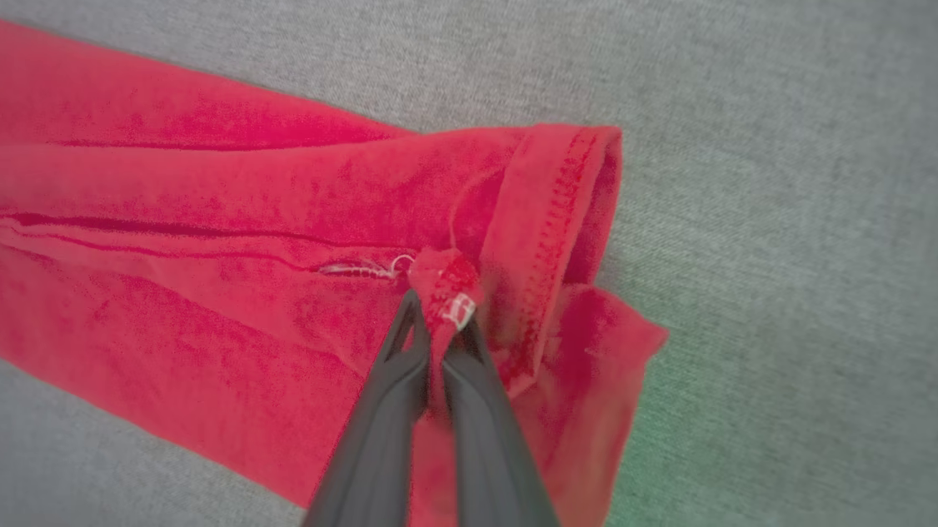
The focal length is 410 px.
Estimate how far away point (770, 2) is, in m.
0.124
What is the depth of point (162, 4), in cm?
16.2
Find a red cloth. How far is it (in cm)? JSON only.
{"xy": [169, 224], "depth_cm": 14.0}
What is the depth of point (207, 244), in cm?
13.4
